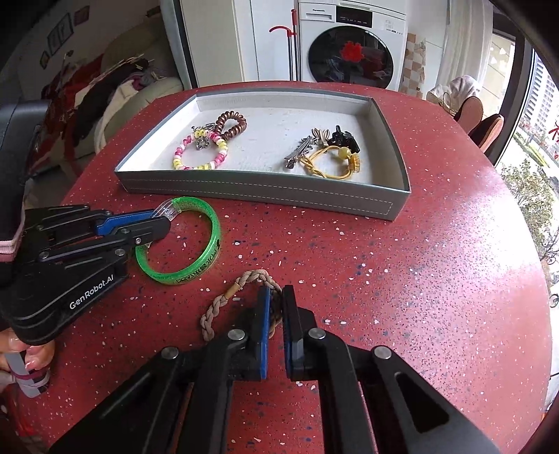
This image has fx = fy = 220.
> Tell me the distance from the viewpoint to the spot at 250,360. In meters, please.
The depth of the spot at 250,360 is 0.064 meters.
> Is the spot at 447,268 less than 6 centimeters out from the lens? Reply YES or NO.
NO.
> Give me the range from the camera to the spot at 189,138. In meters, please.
The distance from the camera to the spot at 189,138 is 0.222 meters.
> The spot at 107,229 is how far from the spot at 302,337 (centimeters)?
The distance from the spot at 302,337 to the spot at 107,229 is 15.5 centimeters.
